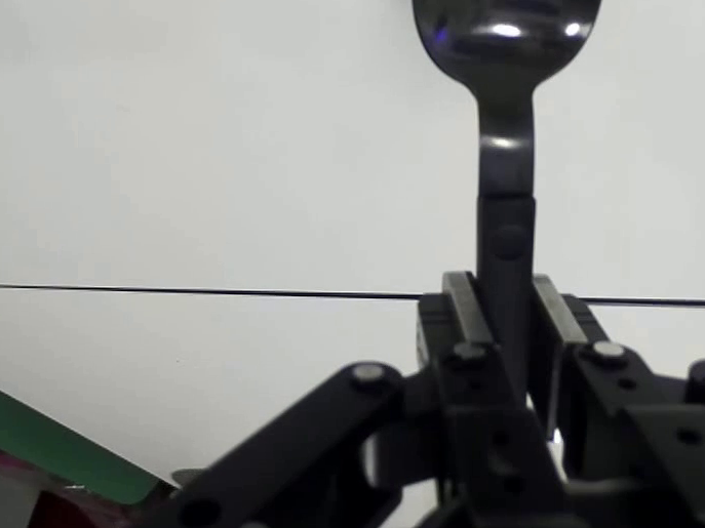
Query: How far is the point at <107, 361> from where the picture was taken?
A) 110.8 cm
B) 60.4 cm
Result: B) 60.4 cm
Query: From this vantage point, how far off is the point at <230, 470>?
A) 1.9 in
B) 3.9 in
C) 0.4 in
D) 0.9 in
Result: B) 3.9 in
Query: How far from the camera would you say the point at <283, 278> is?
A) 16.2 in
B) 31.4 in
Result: A) 16.2 in
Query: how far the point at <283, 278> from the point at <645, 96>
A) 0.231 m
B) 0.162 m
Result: A) 0.231 m
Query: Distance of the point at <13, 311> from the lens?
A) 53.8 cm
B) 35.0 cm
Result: A) 53.8 cm
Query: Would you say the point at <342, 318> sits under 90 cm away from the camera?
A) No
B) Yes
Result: B) Yes
